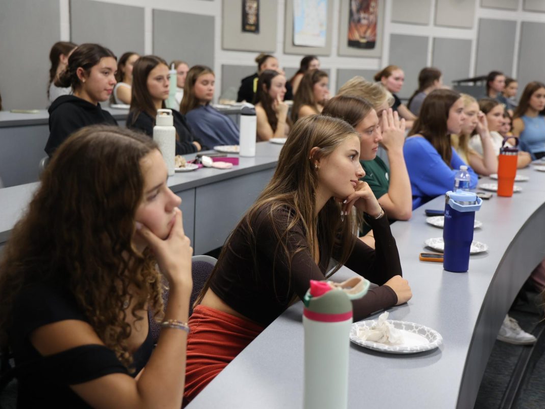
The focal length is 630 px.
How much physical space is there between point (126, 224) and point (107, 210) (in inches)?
1.6

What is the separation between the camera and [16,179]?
3765mm

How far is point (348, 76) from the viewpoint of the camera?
897 centimetres

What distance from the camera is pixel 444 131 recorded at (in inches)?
126

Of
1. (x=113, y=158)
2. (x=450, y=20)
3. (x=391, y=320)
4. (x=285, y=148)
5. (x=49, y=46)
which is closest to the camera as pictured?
(x=113, y=158)

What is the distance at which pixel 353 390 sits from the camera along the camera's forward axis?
1068 mm

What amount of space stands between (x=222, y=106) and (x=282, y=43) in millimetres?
2336

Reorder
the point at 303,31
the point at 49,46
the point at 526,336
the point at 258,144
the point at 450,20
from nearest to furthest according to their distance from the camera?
the point at 526,336 < the point at 258,144 < the point at 49,46 < the point at 303,31 < the point at 450,20

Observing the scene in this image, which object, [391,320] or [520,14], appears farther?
[520,14]

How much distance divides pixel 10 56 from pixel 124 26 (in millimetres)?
1215

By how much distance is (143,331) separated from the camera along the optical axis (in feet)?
3.83

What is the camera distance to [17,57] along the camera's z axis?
5.35 metres

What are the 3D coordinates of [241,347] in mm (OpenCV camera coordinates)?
(-74, 345, 1508)

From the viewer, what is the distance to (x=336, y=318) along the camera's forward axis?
0.80 metres

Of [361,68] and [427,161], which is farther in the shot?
[361,68]

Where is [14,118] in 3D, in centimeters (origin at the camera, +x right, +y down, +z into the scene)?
(-155, -51, 375)

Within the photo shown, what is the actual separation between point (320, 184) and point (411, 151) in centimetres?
155

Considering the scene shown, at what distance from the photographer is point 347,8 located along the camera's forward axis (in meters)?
8.75

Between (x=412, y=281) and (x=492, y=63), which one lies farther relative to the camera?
(x=492, y=63)

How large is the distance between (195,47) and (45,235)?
244 inches

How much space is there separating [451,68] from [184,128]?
267 inches

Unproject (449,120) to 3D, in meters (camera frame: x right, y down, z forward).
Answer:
(0.89, -0.42, 3.16)

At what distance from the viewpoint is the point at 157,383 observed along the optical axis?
3.20ft
